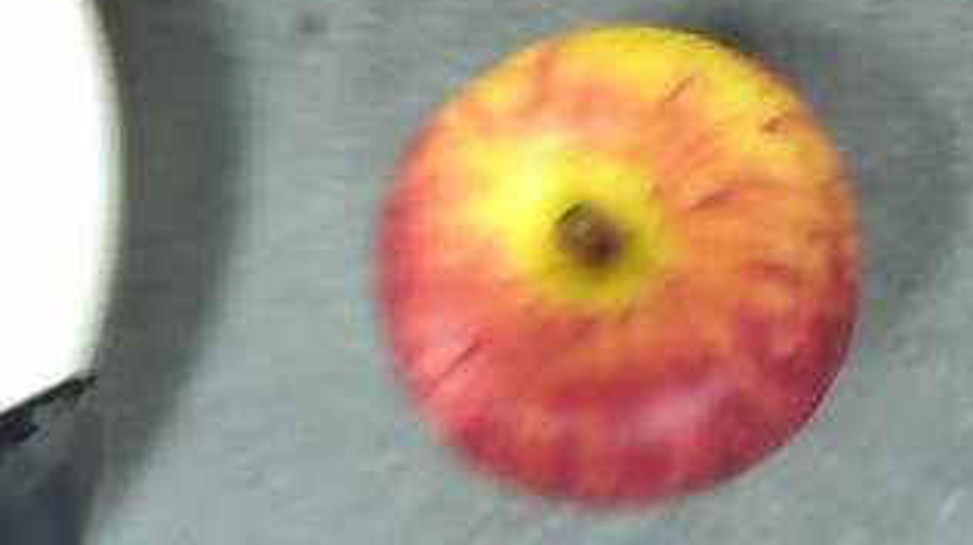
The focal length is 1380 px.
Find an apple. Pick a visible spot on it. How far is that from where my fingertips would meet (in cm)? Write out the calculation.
Where the fingertips would meet: pixel (614, 414), depth: about 13.4 cm
Apple: pixel (614, 226), depth: about 18.9 cm
Forward = object depth - fingertip depth = 18.9 - 13.4 = 5.5 cm
Right of the fingertips: about 0.0 cm
Down from the fingertips: about -1.5 cm
Straight-line distance = sqrt(forward^2 + right^2 + down^2) = sqrt(5.5^2 + 0.0^2 + (-1.5)^2) = 5.7 cm
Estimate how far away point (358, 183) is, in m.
0.258
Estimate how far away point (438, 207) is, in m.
0.193
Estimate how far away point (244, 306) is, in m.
0.256
